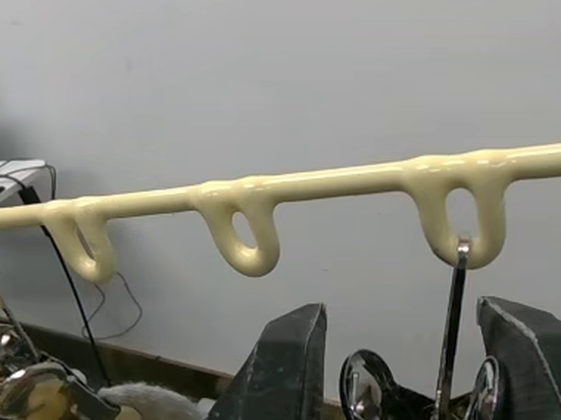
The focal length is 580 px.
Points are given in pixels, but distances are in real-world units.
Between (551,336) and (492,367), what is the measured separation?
1.4cm

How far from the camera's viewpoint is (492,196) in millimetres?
88

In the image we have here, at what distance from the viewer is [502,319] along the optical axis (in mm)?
89

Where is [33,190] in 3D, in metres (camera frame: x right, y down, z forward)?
(-0.409, -0.030, 1.020)

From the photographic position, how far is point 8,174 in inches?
40.94

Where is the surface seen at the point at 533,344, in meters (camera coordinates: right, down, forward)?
(0.035, 0.019, 0.076)

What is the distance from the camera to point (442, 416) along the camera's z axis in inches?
3.88

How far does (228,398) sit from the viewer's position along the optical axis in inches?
2.87

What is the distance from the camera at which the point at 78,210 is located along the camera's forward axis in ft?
0.433

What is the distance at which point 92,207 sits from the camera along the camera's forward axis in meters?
0.132

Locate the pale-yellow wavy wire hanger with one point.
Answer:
(471, 171)

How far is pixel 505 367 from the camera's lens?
0.085m
